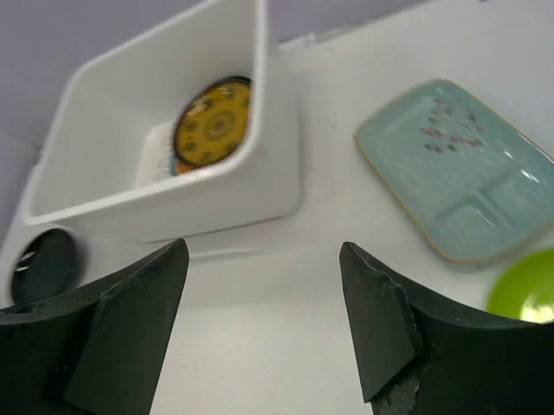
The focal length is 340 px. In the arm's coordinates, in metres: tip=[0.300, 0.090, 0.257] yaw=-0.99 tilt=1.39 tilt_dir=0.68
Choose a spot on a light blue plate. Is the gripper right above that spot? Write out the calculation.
Light blue plate: pixel (472, 181)
Where the gripper would land: (379, 329)
Offset right in the picture ≈ 0.116 m
Offset up in the picture ≈ 0.135 m
Picture right, in the arm's axes = (cos(yaw), sin(yaw)) = (cos(-0.99), sin(-0.99)) = (0.549, -0.836)
Picture up, in the arm's axes = (-sin(yaw), cos(yaw)) = (0.836, 0.549)
Move = offset right · picture right + offset up · picture up = 0.116 · (0.549, -0.836) + 0.135 · (0.836, 0.549) = (0.177, -0.023) m
Goal = tip + move = (0.300, 0.090) + (0.177, -0.023) = (0.477, 0.067) m
Length of the move = √(0.177² + (-0.023)²) = 0.178 m
Lined up (within 0.02 m)? 0.178 ≥ 0.02, so no
